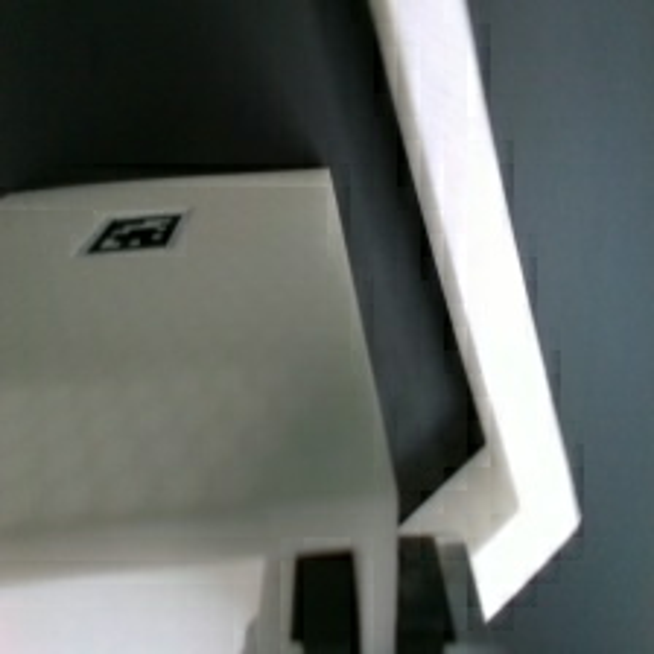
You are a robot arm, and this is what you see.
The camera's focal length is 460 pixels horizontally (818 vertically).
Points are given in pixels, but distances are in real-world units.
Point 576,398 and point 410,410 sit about 0.076 m from each other.
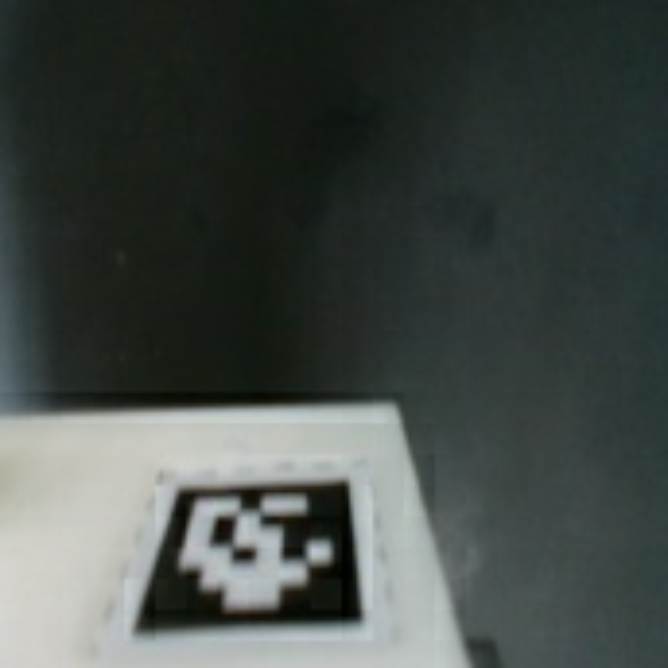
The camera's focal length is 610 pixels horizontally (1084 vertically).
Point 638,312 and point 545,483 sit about 0.028 m from each other.
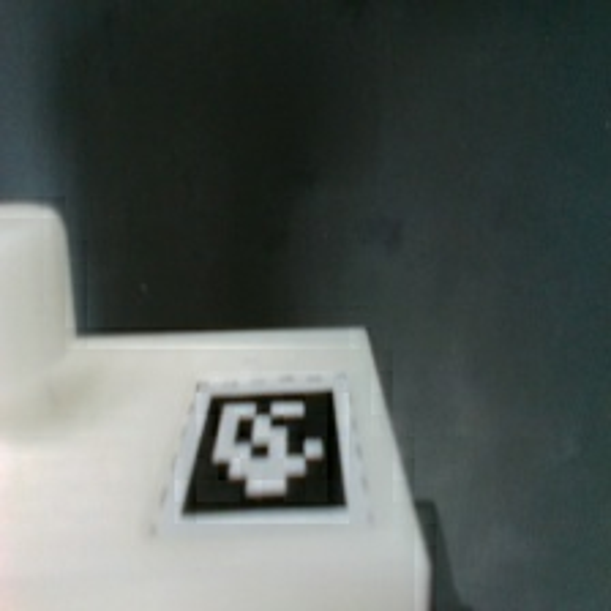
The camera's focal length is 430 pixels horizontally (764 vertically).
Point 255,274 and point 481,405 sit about 0.078 m from each other.
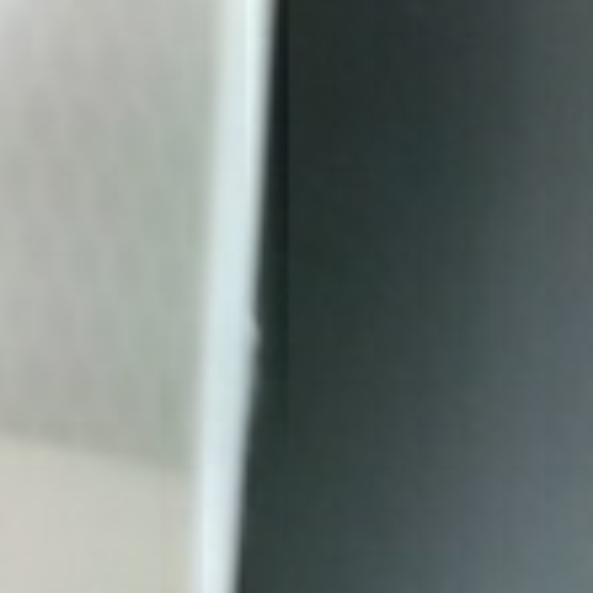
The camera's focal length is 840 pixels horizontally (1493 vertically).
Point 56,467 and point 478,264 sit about 0.069 m from each other.
